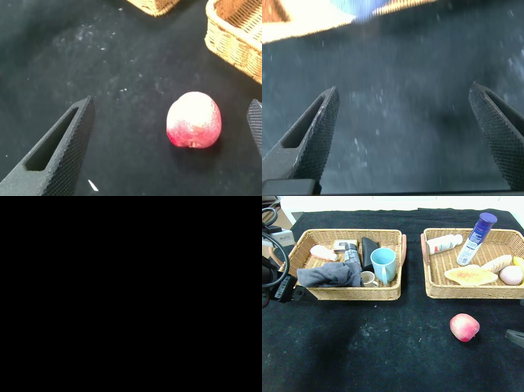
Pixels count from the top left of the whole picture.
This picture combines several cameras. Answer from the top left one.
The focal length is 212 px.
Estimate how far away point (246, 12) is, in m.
0.34
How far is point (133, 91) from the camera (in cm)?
33.8
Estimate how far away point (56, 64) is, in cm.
38.8
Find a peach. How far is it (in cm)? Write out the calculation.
Position in the image: (194, 120)
Edge pixels: (194, 91), (194, 147)
Size in the image = 147 - 91 = 56 px
Actual size ≈ 6.8 cm
Distance = focal length · actual size / size in the image = 212 · 6.8 / 56 = 25.7 cm
